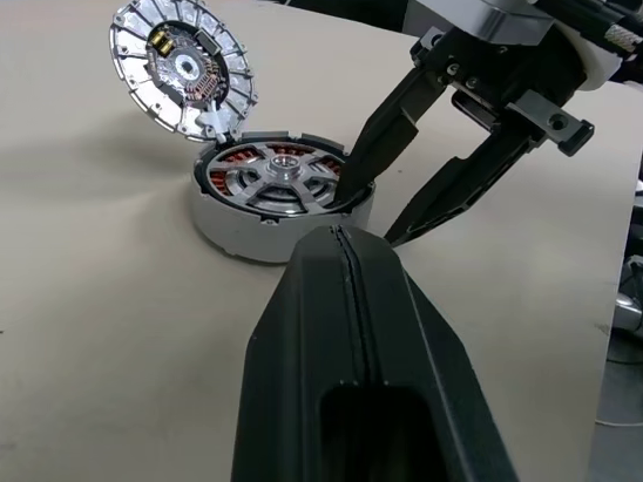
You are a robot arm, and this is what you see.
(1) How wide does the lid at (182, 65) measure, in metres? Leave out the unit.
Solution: 0.082
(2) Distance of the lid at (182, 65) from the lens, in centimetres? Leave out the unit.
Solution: 24.9
